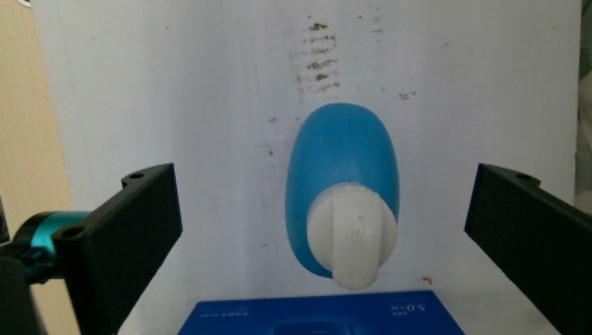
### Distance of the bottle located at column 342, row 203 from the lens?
106 millimetres

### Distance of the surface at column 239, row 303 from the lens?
310 millimetres

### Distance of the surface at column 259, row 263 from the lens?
311 millimetres

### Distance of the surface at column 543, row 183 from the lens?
295 millimetres

